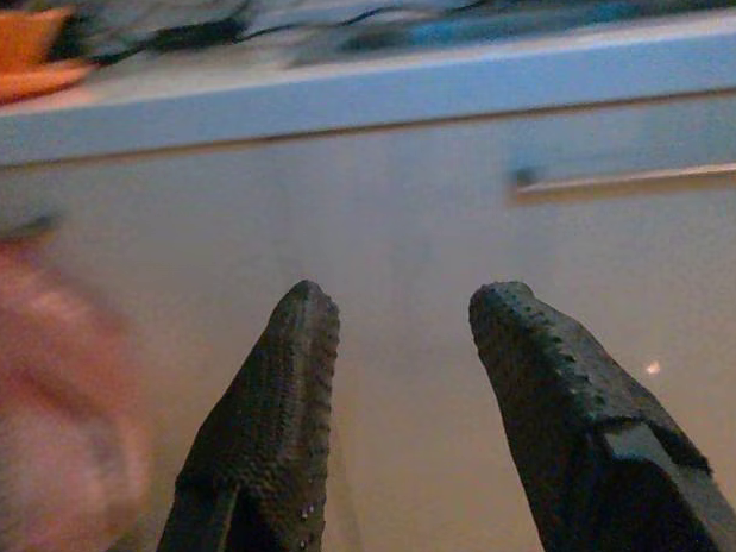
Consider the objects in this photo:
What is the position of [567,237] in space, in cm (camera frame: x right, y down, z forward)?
(16.6, -3.2, 39.9)

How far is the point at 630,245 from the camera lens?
40.1cm

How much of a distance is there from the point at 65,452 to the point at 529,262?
427 millimetres

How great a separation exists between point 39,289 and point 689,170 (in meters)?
0.513

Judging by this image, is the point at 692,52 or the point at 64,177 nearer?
the point at 692,52

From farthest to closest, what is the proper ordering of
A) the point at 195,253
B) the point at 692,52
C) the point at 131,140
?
the point at 195,253
the point at 131,140
the point at 692,52

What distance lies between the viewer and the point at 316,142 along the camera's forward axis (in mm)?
363

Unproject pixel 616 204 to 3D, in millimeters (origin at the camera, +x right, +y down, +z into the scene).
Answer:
(197, -57, 378)

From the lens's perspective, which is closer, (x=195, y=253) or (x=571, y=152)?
(x=571, y=152)

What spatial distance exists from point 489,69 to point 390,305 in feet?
0.713

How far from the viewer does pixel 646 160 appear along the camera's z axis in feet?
1.167

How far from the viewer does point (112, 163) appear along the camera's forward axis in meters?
0.382

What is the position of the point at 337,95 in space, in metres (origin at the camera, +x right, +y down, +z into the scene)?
(-0.022, -0.129, 0.342)

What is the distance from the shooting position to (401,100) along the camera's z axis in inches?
13.40

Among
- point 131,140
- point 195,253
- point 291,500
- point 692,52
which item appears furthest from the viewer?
point 195,253

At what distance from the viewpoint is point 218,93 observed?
0.346 m

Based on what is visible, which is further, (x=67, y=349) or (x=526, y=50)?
(x=67, y=349)

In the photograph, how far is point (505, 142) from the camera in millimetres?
355

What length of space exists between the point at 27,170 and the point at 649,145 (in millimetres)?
486

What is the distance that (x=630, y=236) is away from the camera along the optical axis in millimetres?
396

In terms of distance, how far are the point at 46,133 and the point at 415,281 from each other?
1.053ft

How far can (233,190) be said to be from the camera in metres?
0.392
